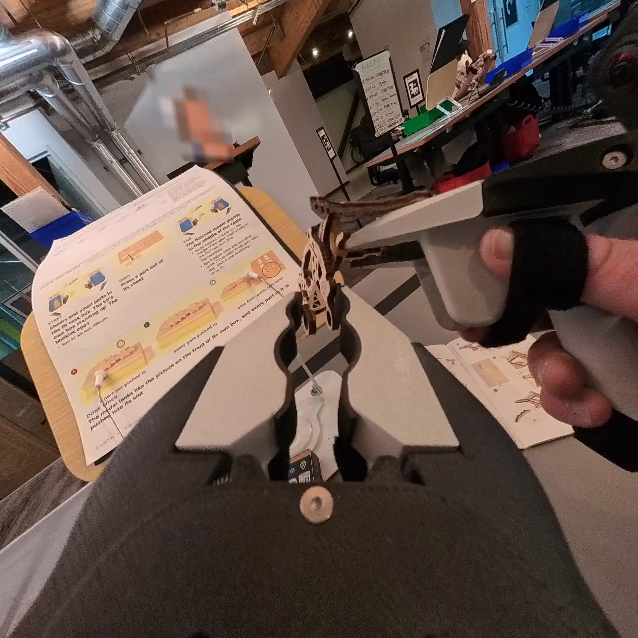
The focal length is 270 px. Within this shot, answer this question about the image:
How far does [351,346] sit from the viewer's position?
98 millimetres

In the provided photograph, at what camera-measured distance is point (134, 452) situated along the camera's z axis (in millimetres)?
61

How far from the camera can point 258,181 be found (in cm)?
426.9

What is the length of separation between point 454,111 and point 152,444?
3051mm

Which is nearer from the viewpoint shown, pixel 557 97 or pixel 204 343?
pixel 204 343

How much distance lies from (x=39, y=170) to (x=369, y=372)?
468.3 cm

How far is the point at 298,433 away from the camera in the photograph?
0.381m

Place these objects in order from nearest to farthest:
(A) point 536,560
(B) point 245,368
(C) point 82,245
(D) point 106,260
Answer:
(A) point 536,560 → (B) point 245,368 → (D) point 106,260 → (C) point 82,245

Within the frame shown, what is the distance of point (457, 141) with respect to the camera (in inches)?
107.69

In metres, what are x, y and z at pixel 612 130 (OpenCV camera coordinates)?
(2.445, -1.570, 2.229)

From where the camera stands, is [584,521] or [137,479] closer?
[137,479]

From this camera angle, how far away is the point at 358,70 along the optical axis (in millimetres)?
1298

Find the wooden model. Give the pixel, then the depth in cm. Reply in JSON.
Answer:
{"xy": [319, 276], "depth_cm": 13.8}

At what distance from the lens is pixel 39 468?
95.37 inches

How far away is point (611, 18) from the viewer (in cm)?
251.4

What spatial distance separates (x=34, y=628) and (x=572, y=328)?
163 mm

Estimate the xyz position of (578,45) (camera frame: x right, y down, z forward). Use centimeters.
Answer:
(238.6, -251.7, 245.9)

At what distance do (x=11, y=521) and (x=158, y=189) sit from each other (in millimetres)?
3063
